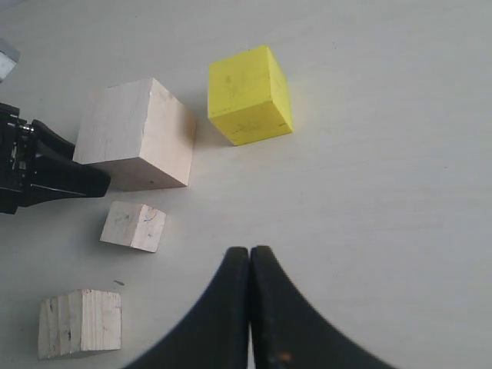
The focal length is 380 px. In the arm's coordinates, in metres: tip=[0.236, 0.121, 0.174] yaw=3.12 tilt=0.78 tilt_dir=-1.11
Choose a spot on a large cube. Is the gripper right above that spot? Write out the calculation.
Large cube: pixel (137, 131)
Spot straight below the gripper: (346, 289)
Error right in the image ~ -0.160 m
Error up in the image ~ 0.130 m
Image right, in the arm's axes = (cos(yaw), sin(yaw)) = (cos(3.12), sin(3.12)) = (-1.000, 0.022)
Image up, in the arm's axes = (-sin(yaw), cos(yaw)) = (-0.022, -1.000)
Move = error right * image right + error up * image up = -0.160 * (-1.000, 0.022) + 0.130 * (-0.022, -1.000) = (0.157, -0.134) m
Goal = tip + move = (0.236, 0.121) + (0.157, -0.134) = (0.393, -0.013) m
Distance to move = sqrt(0.157**2 + (-0.134)**2) = 0.206 m
Lined up (within 0.02 m)? 0.206 >= 0.02, so no
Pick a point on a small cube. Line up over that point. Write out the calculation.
Small cube: pixel (79, 320)
Spot straight below the gripper: (346, 289)
Error right in the image ~ -0.214 m
Error up in the image ~ -0.028 m
Image right, in the arm's axes = (cos(yaw), sin(yaw)) = (cos(3.12), sin(3.12)) = (-1.000, 0.022)
Image up, in the arm's axes = (-sin(yaw), cos(yaw)) = (-0.022, -1.000)
Move = error right * image right + error up * image up = -0.214 * (-1.000, 0.022) + (-0.028) * (-0.022, -1.000) = (0.215, 0.023) m
Goal = tip + move = (0.236, 0.121) + (0.215, 0.023) = (0.451, 0.144) m
Distance to move = sqrt(0.215**2 + 0.023**2) = 0.216 m
Lined up before the move (within 0.02 m)? 0.216 >= 0.02, so no
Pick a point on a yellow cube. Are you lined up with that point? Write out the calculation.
Yellow cube: pixel (248, 91)
Spot straight below the gripper: (346, 289)
Error right in the image ~ -0.063 m
Error up in the image ~ 0.160 m
Image right, in the arm's axes = (cos(yaw), sin(yaw)) = (cos(3.12), sin(3.12)) = (-1.000, 0.022)
Image up, in the arm's axes = (-sin(yaw), cos(yaw)) = (-0.022, -1.000)
Move = error right * image right + error up * image up = -0.063 * (-1.000, 0.022) + 0.160 * (-0.022, -1.000) = (0.059, -0.161) m
Goal = tip + move = (0.236, 0.121) + (0.059, -0.161) = (0.295, -0.040) m
Distance to move = sqrt(0.059**2 + (-0.161)**2) = 0.171 m
Lined up (within 0.02 m)? 0.171 >= 0.02, so no
